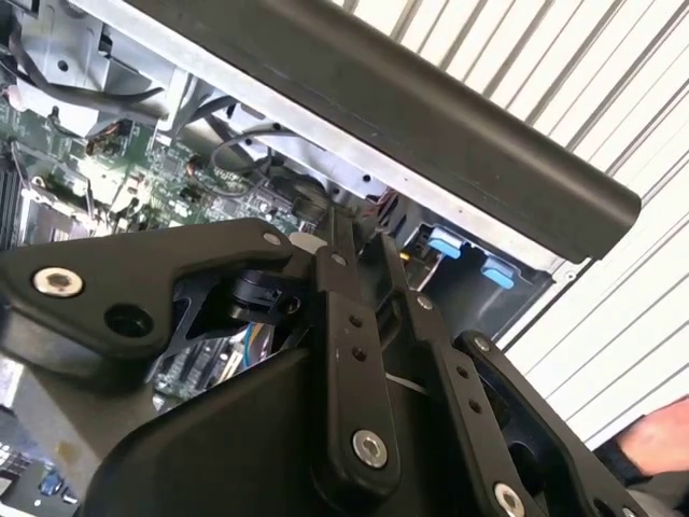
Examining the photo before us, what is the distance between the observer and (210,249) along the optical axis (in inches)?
3.88

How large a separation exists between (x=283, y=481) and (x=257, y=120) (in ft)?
0.723

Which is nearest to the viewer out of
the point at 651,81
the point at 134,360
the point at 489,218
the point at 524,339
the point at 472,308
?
the point at 134,360

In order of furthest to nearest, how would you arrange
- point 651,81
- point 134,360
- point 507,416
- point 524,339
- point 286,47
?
1. point 524,339
2. point 651,81
3. point 286,47
4. point 507,416
5. point 134,360

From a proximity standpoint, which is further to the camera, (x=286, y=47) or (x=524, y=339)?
(x=524, y=339)

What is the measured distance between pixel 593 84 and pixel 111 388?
1.148 feet

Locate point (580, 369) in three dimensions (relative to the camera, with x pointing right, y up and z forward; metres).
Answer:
(0.236, -0.112, 0.419)

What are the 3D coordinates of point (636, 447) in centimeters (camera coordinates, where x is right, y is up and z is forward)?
(39.0, -25.3, 56.0)

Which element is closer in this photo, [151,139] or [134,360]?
[134,360]

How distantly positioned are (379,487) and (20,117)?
0.420 m

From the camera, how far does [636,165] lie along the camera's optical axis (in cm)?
32.3

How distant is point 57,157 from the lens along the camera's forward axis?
361 mm

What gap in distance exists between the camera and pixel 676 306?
374mm

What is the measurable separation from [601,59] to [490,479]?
0.323 meters

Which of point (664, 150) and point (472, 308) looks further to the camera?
point (664, 150)

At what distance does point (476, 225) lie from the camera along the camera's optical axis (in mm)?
189

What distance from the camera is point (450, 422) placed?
0.082m

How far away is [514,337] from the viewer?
0.712ft

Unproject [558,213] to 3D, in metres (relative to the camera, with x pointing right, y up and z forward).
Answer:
(0.092, 0.018, 0.181)

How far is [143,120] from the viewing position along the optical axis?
0.223m

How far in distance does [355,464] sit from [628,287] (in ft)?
1.300

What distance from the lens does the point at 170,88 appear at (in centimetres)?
18.4

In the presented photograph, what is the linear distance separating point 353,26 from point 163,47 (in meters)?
0.077
